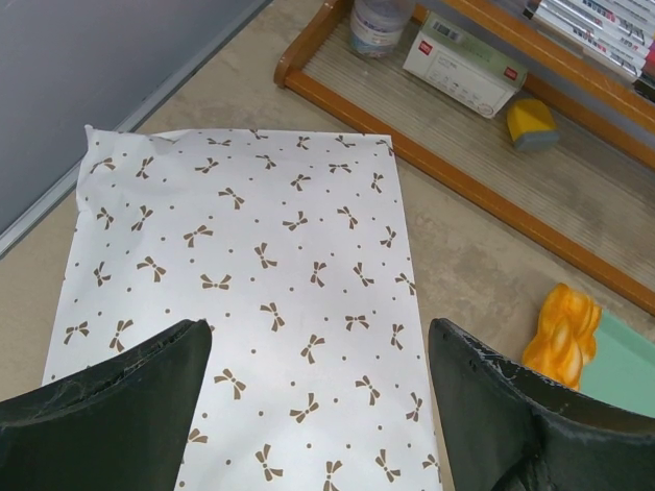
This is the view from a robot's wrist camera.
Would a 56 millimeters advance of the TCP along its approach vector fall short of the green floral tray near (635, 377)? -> Yes
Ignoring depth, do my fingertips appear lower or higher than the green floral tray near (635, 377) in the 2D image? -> Higher
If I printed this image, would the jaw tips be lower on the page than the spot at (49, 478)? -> No
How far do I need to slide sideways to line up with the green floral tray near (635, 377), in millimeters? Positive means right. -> +299
